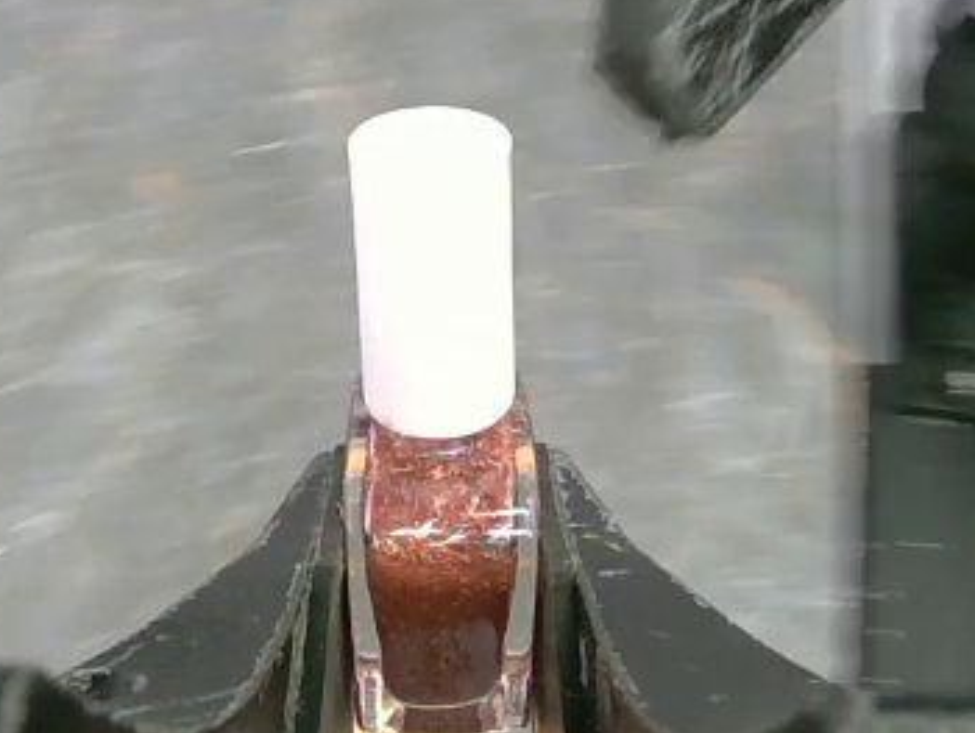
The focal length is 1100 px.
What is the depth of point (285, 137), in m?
0.617
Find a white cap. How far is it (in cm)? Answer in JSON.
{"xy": [427, 168], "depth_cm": 10.0}
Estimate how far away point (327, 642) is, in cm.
9.3
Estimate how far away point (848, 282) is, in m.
0.537
